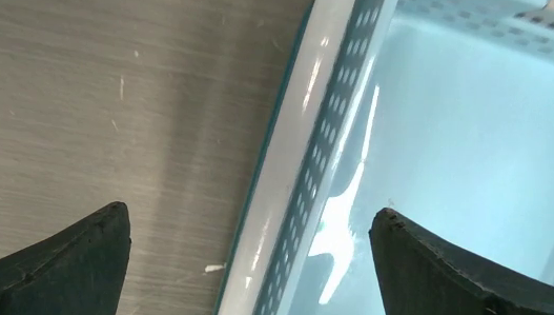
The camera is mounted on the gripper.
### Seen from the camera, which is farther off, the basket at (312, 113) or the spot at (139, 283)? Reply in plain English.
I'd go with the spot at (139, 283).

### Seen from the camera, which is farther off, the spot at (211, 104) or the spot at (314, 40)? Reply in plain English.
I'd go with the spot at (211, 104).

### Report the point-to-point distance between the spot at (211, 104) and the basket at (312, 113). Reply in plain English.
Roughly 15.0 cm.

### i need the depth for the spot at (57, 120)
Reply in plain English.
Roughly 30.1 cm.

### What is the depth value of the spot at (159, 301)? Reply in plain English.
The spot at (159, 301) sits about 33.6 cm away.

### If I'm looking through this camera, how far away is the spot at (436, 66)? Reply in plain English.
I'd estimate 30.9 cm.

### How far back from the lens is the spot at (213, 145)? Reply in plain English.
Roughly 32.3 cm from the viewpoint.

